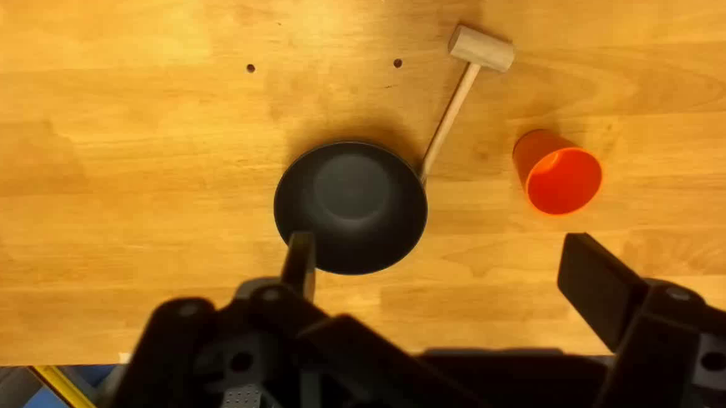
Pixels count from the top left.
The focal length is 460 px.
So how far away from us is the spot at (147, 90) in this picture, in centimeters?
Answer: about 51.3 cm
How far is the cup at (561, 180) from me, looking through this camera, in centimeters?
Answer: about 52.3 cm
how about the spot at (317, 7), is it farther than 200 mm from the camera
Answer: yes
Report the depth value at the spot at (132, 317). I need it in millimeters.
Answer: about 680 mm
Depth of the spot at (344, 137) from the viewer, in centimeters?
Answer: about 53.7 cm
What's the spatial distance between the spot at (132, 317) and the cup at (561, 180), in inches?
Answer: about 24.5 in
